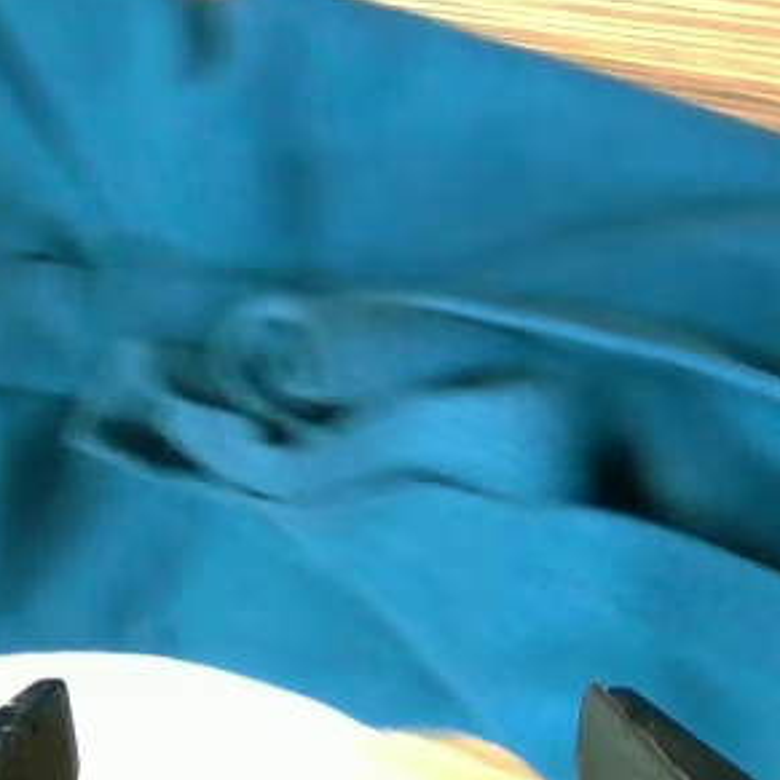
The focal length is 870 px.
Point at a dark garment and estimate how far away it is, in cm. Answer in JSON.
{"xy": [368, 368], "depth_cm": 20.3}
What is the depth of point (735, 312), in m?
0.20
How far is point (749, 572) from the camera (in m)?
0.19
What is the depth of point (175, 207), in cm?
25.0
